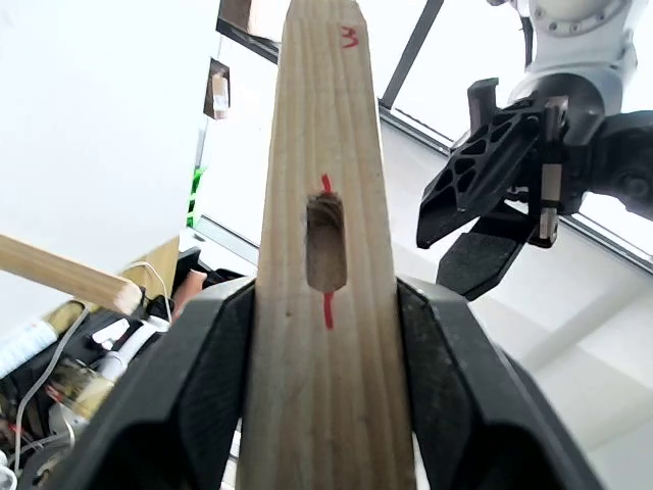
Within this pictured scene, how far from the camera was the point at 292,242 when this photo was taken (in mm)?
94

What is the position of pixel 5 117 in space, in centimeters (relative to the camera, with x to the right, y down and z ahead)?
(-32.4, -14.7, 30.5)

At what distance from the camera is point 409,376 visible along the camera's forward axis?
0.08 m

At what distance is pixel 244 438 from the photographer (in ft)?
0.24

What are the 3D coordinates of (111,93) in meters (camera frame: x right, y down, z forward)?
(-0.280, -0.222, 0.404)

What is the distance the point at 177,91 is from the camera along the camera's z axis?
508mm

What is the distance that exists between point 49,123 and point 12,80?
0.06 metres

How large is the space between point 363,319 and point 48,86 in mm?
447

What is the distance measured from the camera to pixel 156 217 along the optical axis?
24.86 inches

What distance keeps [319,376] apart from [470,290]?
0.376 feet

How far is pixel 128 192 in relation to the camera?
0.52 meters

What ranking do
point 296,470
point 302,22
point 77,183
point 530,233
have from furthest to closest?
point 77,183
point 530,233
point 302,22
point 296,470

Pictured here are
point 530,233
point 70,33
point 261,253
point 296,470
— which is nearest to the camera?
point 296,470

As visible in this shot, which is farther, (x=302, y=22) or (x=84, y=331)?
(x=84, y=331)

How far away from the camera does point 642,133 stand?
14.0cm

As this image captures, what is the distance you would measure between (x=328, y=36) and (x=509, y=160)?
0.328ft

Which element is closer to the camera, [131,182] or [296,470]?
[296,470]

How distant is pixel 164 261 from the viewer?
759mm

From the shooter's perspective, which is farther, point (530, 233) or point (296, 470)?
point (530, 233)

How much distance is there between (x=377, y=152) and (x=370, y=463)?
0.308 feet

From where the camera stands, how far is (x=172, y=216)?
68.7cm

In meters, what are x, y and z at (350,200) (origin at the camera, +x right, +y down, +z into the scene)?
(0.008, -0.020, 0.101)

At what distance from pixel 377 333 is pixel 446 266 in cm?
11.4
